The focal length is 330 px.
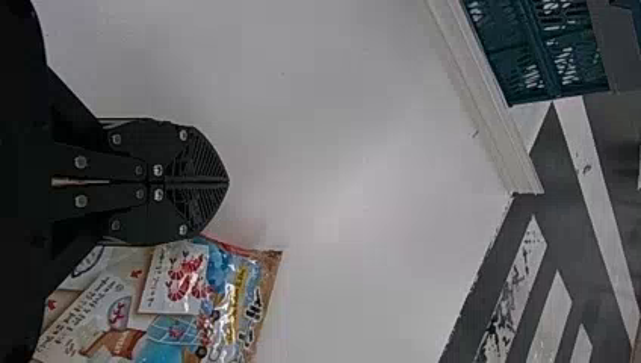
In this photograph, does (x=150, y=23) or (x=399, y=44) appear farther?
(x=399, y=44)

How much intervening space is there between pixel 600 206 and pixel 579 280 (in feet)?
2.950

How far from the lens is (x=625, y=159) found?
3928 mm

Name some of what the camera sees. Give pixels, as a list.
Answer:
- printed snack bag (227, 301)

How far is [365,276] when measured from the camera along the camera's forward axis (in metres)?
0.320

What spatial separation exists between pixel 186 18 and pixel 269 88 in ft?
0.234

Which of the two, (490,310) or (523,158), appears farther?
(490,310)

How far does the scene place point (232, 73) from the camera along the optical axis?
0.234 metres

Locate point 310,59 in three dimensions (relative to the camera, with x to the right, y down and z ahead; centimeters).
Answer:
(-1.3, -10.1, 27.4)

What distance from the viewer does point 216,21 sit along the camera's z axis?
226 millimetres

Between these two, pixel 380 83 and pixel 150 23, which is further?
pixel 380 83

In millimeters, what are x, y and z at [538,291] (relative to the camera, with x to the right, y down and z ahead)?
(1642, 856, 2507)

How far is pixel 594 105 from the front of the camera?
3150 mm

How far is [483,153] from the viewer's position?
0.448 m

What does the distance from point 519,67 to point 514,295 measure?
232.3 cm

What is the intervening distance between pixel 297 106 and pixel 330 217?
10.0 centimetres

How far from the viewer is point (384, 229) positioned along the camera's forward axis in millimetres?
335

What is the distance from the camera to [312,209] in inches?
11.03
